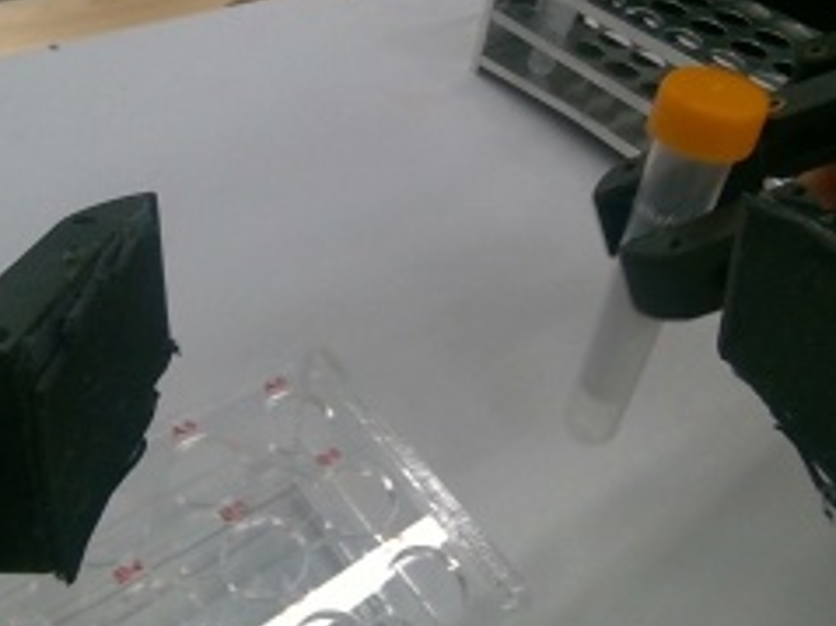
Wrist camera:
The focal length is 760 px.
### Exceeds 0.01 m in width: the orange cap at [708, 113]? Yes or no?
yes

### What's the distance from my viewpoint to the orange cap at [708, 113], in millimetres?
147 mm

